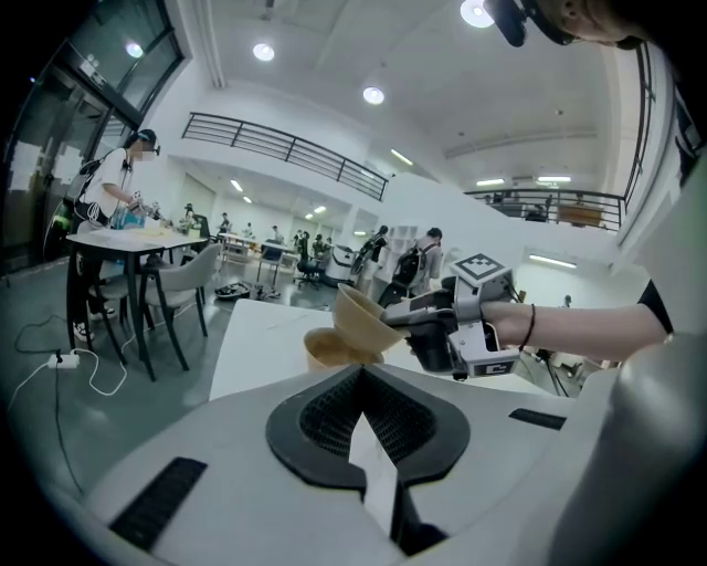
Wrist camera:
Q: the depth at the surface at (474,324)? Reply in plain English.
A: 17 centimetres.
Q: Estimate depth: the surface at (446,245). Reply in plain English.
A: Maybe 292 centimetres.
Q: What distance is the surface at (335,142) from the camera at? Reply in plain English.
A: 411 centimetres or so.
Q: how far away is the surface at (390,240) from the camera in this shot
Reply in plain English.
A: Roughly 406 centimetres from the viewpoint.
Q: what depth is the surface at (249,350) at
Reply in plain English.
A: Maybe 22 centimetres.
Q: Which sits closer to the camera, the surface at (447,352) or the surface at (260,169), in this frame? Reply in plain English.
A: The surface at (447,352) is in front.
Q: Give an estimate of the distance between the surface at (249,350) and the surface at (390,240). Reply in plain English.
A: It comes to 412 centimetres.
